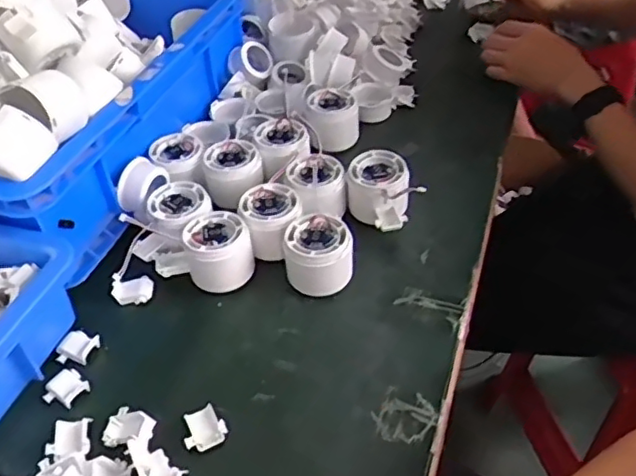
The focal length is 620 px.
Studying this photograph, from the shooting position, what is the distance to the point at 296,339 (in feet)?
1.688

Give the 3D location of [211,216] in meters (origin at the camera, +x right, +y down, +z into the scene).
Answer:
(-0.095, -0.019, 0.550)

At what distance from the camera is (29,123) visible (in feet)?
1.562

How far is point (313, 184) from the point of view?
1.895 ft

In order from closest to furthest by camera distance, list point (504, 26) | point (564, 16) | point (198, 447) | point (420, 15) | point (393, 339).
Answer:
point (198, 447) < point (393, 339) < point (504, 26) < point (420, 15) < point (564, 16)

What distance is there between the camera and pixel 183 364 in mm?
495

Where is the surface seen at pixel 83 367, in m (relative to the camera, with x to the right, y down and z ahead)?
(-0.189, 0.104, 0.497)

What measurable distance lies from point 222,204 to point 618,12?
78.1 cm

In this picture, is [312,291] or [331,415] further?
[312,291]

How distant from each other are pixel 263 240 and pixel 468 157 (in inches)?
10.98

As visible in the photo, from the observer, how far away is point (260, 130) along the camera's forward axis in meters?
0.646

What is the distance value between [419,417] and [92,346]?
26.7 cm

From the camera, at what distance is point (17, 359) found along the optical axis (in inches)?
18.18

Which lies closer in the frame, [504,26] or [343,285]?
[343,285]

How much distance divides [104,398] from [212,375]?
0.272ft

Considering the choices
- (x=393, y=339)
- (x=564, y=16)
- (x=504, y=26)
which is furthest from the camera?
(x=564, y=16)

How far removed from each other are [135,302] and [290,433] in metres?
0.186

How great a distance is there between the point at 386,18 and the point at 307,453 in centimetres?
64.2

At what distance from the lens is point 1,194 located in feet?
1.569

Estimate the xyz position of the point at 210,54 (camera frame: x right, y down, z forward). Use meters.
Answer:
(-0.123, -0.209, 0.705)

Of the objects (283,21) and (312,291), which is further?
(283,21)

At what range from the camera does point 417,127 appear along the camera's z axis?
28.62 inches

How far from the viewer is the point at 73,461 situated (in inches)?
16.75
